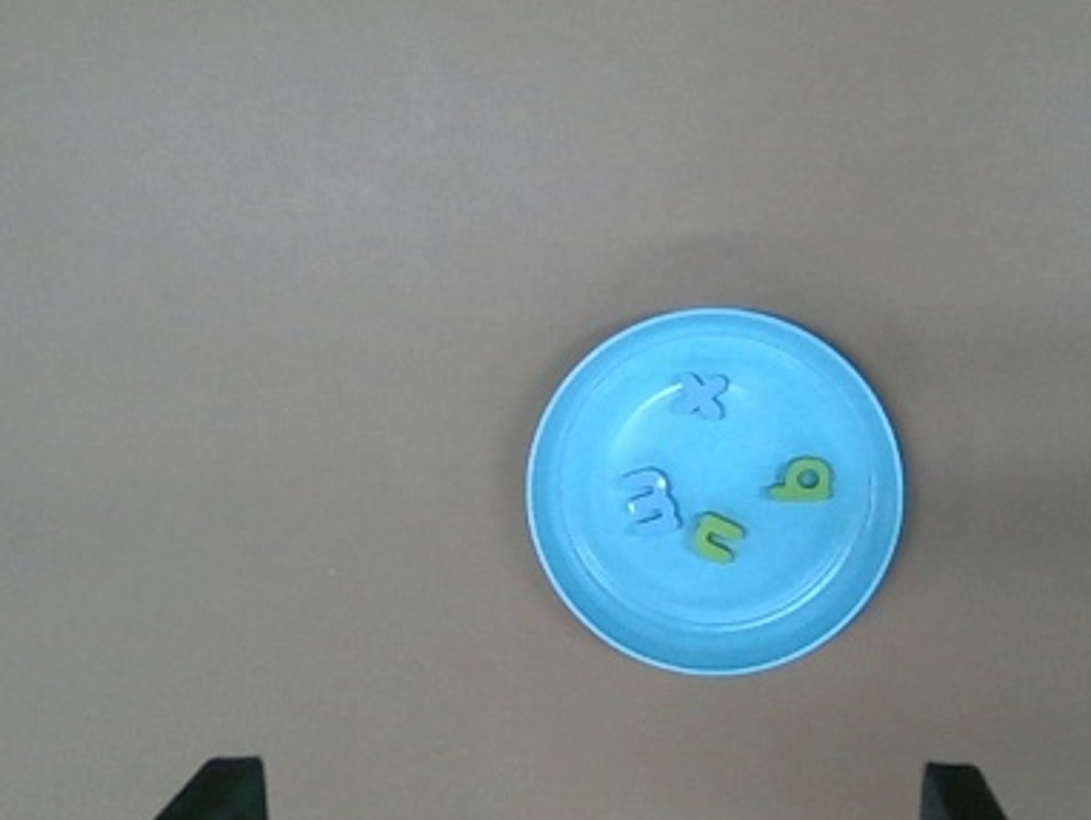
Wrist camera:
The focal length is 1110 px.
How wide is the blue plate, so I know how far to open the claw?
0.199 metres
